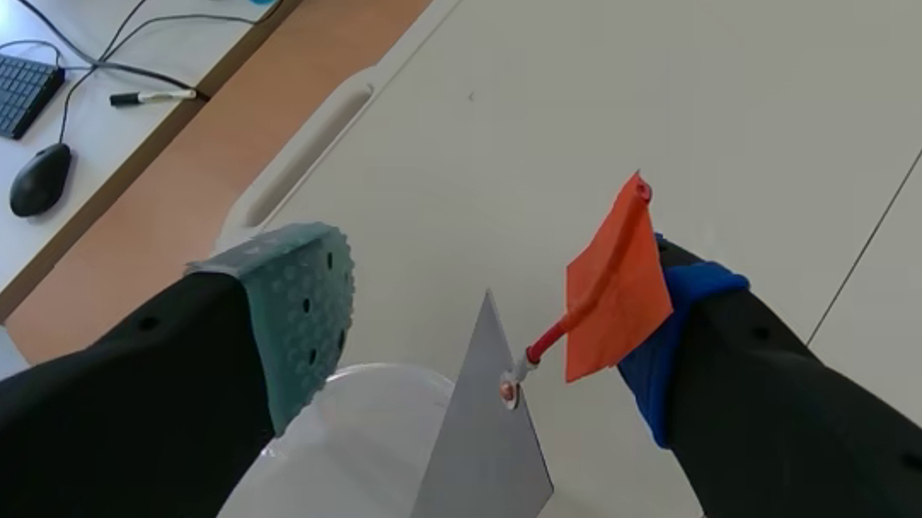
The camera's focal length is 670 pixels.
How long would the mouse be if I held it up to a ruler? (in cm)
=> 9.0 centimetres
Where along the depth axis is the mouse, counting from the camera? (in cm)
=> 77.5 centimetres
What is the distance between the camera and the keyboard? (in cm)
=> 90.0 centimetres
